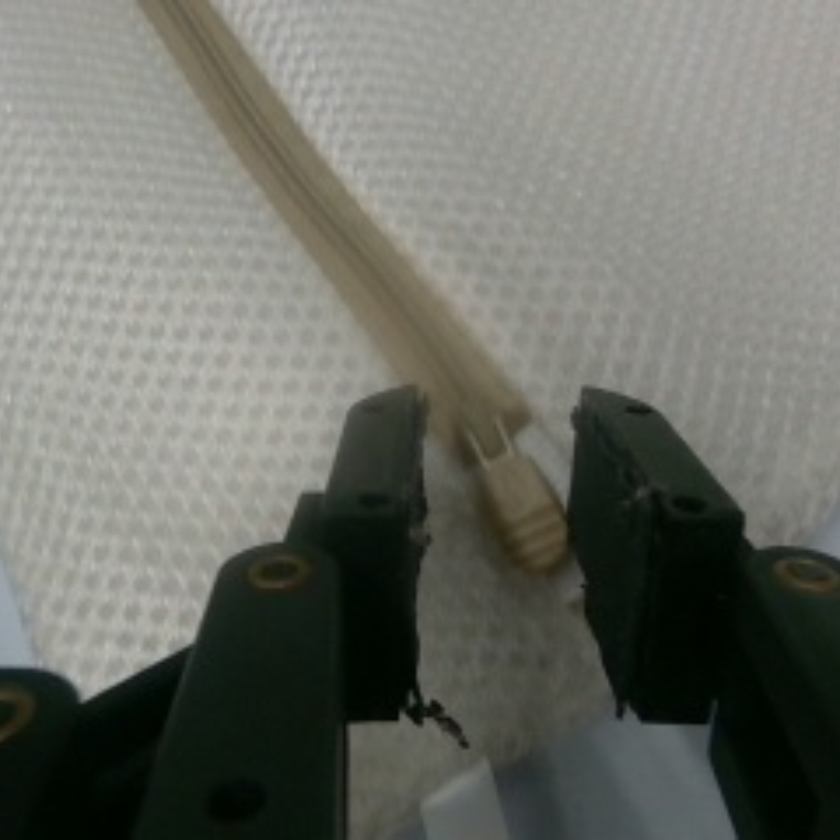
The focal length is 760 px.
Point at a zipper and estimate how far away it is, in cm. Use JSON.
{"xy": [435, 358], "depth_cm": 11.3}
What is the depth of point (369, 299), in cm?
11.9
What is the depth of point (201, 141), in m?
0.142
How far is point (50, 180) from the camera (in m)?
0.140
